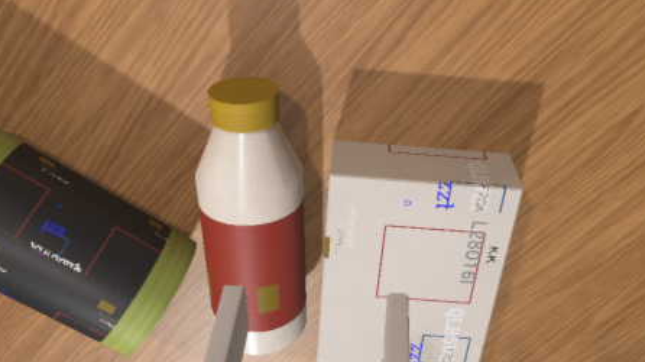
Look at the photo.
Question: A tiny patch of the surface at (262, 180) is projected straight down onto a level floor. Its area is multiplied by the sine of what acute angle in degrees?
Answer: 56

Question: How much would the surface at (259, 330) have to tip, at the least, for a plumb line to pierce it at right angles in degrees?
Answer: 9

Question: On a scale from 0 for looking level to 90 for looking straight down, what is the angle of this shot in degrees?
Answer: 59

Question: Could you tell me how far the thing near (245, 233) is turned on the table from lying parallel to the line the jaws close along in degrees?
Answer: 90

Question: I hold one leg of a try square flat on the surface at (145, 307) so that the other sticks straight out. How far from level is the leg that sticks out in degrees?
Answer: 60

